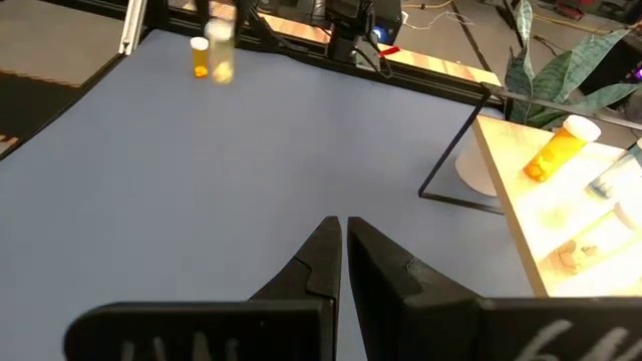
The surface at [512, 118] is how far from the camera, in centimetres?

Approx. 43 centimetres

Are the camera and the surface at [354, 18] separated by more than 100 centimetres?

No

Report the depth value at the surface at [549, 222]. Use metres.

Approx. 0.27 metres

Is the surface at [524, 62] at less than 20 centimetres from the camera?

No

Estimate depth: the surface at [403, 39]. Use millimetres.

Approx. 2741 millimetres

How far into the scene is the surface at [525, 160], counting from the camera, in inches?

Approx. 13 inches

